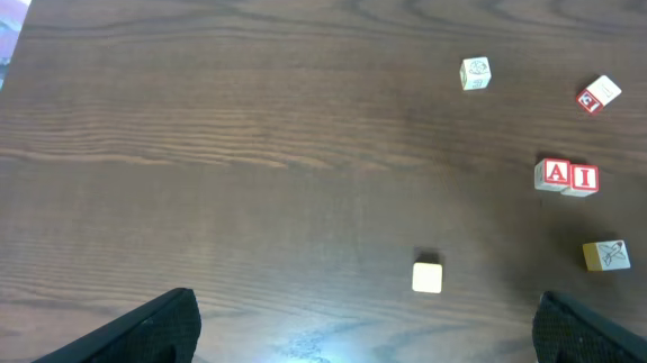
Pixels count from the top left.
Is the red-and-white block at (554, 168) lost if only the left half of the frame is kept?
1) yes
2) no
1

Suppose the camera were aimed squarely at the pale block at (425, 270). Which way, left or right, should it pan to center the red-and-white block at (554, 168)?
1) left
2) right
2

